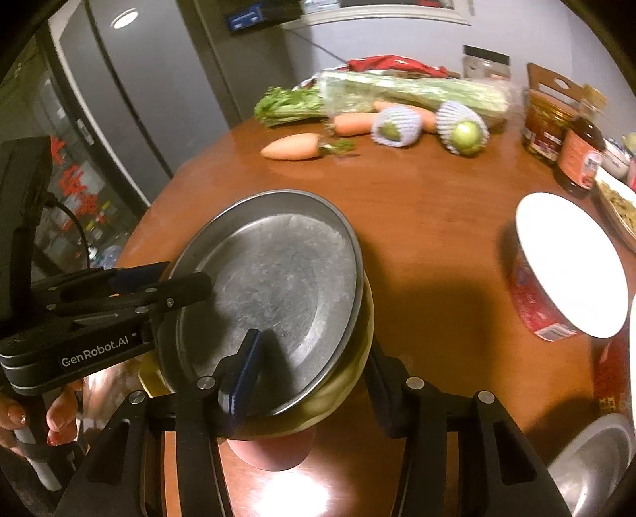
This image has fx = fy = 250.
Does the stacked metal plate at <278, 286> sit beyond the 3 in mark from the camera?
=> yep
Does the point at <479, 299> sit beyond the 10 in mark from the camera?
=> nope
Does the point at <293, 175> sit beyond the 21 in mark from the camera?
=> nope
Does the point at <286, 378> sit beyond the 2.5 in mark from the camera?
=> yep
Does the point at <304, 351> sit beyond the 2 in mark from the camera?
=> yep
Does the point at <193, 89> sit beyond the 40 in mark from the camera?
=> nope
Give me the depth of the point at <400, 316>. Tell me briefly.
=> 5.7 in or so.
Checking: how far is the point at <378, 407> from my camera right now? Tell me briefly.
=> 3.0 in.
